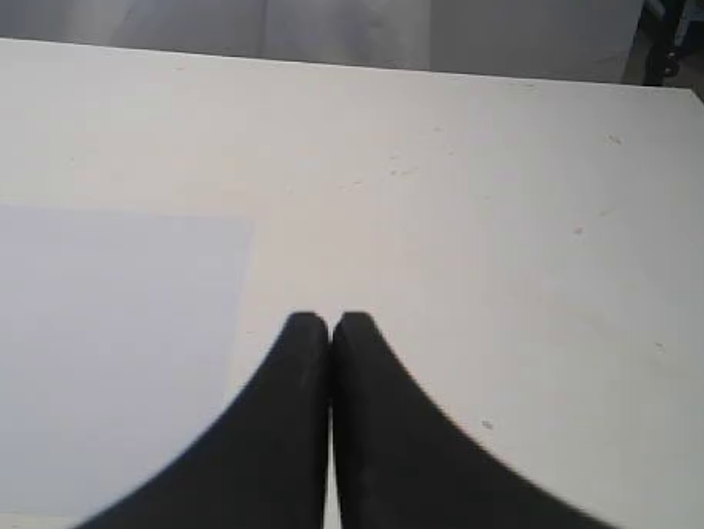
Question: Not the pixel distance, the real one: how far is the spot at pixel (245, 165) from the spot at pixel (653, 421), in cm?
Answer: 29.4 cm

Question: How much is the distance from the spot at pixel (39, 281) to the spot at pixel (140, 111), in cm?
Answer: 20.3 cm

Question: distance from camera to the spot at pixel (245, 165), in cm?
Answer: 51.6 cm

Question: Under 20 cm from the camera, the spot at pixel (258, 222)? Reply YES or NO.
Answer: NO

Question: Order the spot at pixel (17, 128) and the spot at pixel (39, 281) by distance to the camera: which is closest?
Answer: the spot at pixel (39, 281)

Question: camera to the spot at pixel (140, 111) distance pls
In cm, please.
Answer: 56.3 cm

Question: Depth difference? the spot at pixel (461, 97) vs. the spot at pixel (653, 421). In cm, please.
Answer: 26.3 cm

